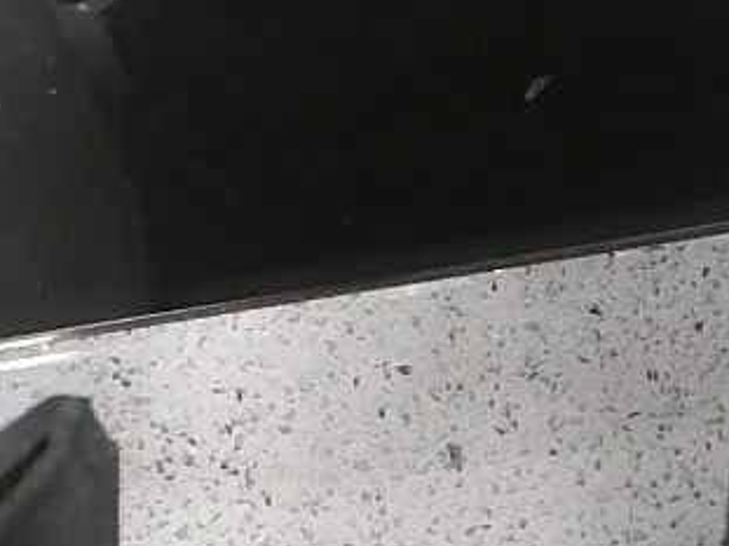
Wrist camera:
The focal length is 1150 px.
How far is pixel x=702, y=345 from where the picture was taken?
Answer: 268 millimetres
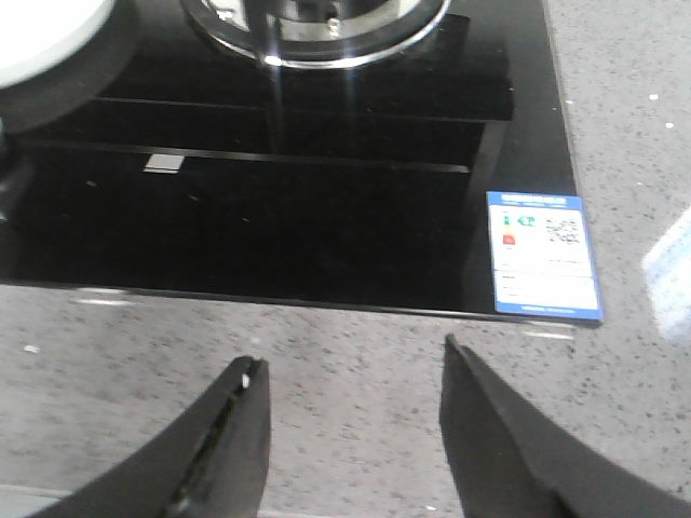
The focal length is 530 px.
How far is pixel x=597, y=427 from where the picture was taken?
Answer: 220 millimetres
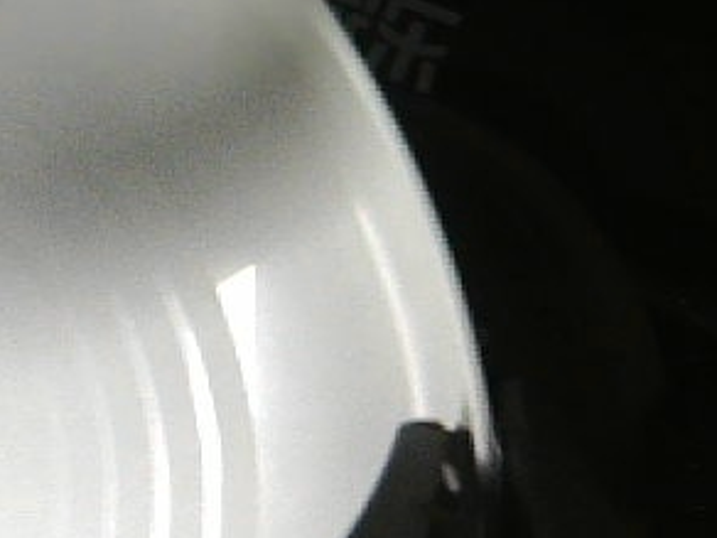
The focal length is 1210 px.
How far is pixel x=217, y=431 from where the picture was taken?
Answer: 146 millimetres
